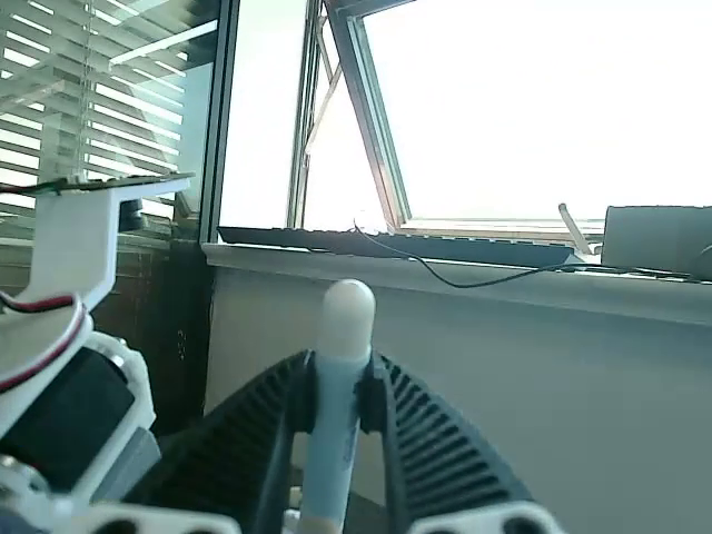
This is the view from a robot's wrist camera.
distance camera to the pen near (x=339, y=356) = 114 mm
the point at (x=81, y=70) depth estimate = 555 mm
sensor-to-point at (x=633, y=250) distance = 367 mm
measured depth of the point at (x=28, y=454) = 121 mm
